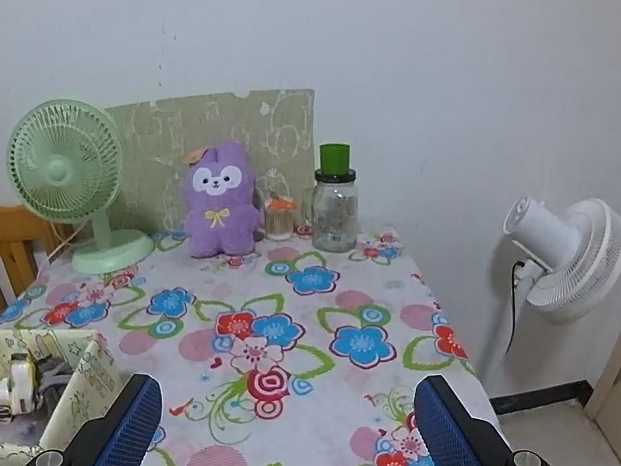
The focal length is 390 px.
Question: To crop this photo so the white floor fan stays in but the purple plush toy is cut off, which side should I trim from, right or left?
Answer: left

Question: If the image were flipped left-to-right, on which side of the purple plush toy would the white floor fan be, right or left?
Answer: left

